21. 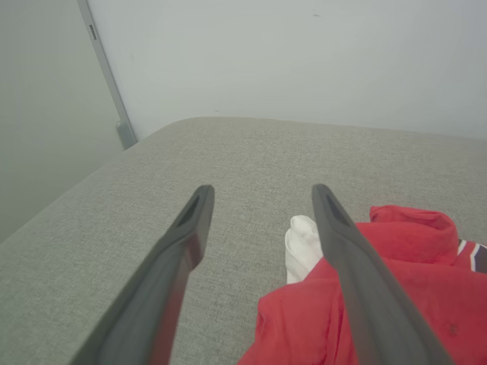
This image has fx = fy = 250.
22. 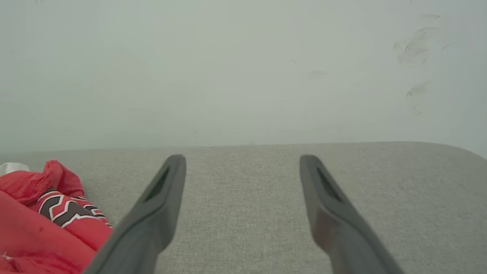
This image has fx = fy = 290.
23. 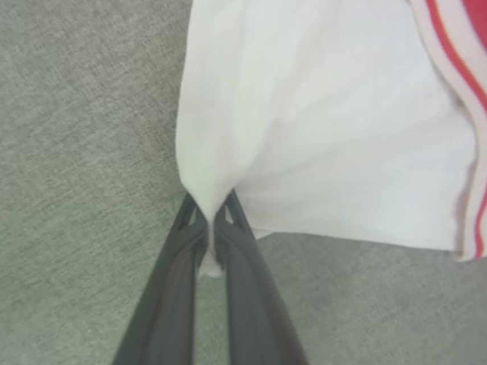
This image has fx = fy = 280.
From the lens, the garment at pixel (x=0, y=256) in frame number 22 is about 8.5 inches away.
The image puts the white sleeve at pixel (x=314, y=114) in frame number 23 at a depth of 3.9 inches.
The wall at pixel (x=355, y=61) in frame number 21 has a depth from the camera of 20.4 inches.
